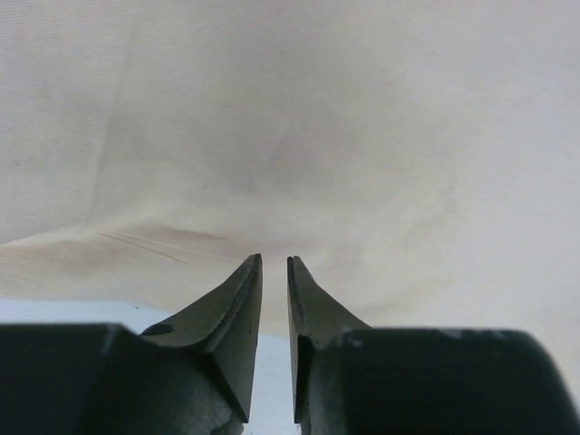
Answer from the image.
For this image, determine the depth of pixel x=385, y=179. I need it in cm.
I'd estimate 18.3cm.
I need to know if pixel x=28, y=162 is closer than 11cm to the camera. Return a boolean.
false
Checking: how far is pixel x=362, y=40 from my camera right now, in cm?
Depth: 14.1cm.
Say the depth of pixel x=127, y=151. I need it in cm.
That's 15.7cm.
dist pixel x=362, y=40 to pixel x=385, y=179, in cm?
My estimate is 6.9cm.
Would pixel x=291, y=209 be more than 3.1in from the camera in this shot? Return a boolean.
true
